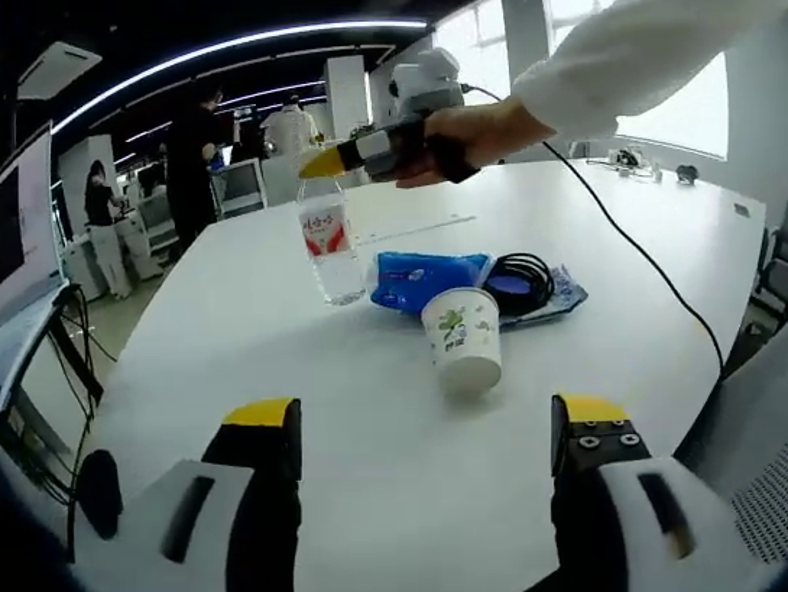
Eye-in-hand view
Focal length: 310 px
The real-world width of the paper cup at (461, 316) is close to 5.7 centimeters.
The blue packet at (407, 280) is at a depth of 35.1 centimeters.
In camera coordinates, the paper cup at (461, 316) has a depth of 25.5 centimeters.
